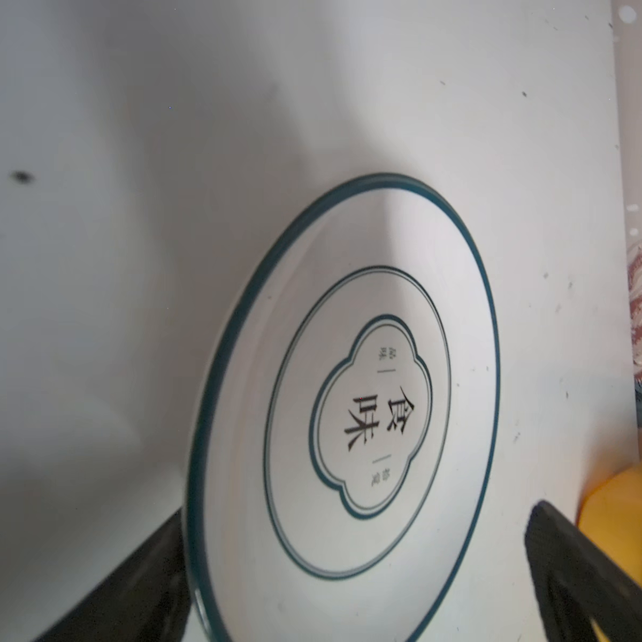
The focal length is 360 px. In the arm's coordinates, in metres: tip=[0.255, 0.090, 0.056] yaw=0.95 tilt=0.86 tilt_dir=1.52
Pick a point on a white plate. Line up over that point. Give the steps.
White plate: pixel (343, 444)
Going straight down, the gripper lands at: (280, 470)
Error right in the picture ≈ 0.028 m
Error up in the picture ≈ 0.000 m
Picture right, in the arm's axes = (cos(yaw), sin(yaw)) = (cos(0.95), sin(0.95)) = (0.582, 0.813)
Picture up, in the arm's axes = (-sin(yaw), cos(yaw)) = (-0.813, 0.582)
Move = error right × picture right + error up × picture up = 0.028 × (0.582, 0.813) + 0.000 × (-0.813, 0.582) = (0.016, 0.023) m
Goal = tip + move = (0.255, 0.090) + (0.016, 0.023) = (0.271, 0.113) m
Distance to move = √(0.016² + 0.023²) = 0.028 m
Lined up before the move (within 0.02 m)? 0.028 ≥ 0.02, so no
